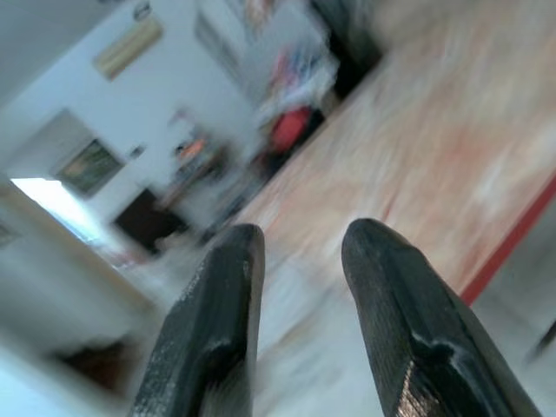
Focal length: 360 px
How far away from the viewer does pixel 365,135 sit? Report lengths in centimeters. Estimated at 81.7 centimeters.
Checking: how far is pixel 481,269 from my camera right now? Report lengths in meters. The depth is 0.307 meters.
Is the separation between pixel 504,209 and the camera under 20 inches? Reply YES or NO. YES.
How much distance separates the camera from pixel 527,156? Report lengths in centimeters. About 38.3 centimeters.
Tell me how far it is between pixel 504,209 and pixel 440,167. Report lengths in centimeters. Straight line: 14.9 centimeters.
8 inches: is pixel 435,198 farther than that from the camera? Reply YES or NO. YES.
